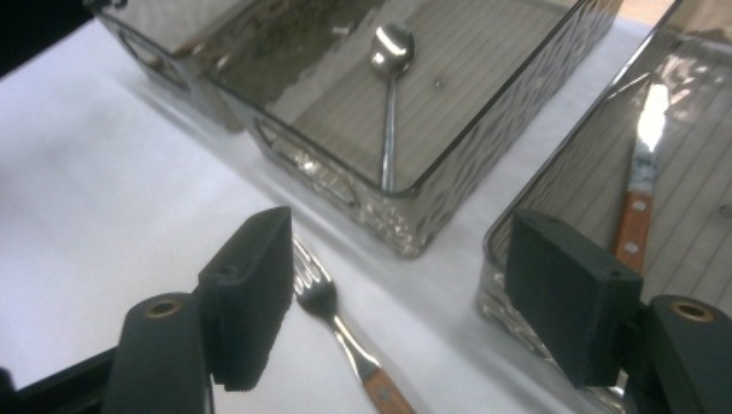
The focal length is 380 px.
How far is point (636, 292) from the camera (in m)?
0.066
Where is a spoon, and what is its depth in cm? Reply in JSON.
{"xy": [392, 47], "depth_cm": 29.1}
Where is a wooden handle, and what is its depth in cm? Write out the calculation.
Location: (634, 225)
Endpoints: (619, 230), (646, 234)
Size in pixels = sqrt((646 - 619)**2 + (234 - 230)**2) = 27 px
Real size ~ 1.4 cm
Distance from the camera = focal length * real size / size in pixels = 380 * 1.4 / 27 = 19.7 cm
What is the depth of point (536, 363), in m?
0.186
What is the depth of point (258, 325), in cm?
7.2
